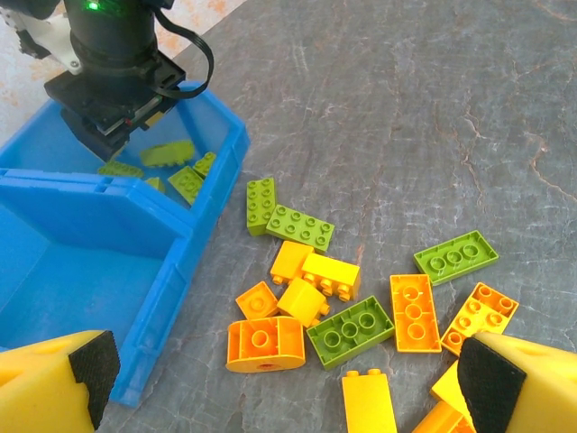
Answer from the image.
- If the lime green brick at [261, 191] should be pushed away from the orange lego at [411, 295], do the fingers go on its left or right side in the camera image?
- right
- If you widened the canvas to add room next to the orange lego at [411, 295] on the side away from the lime green brick at [261, 191], which edge would you extend, left or right?
- right
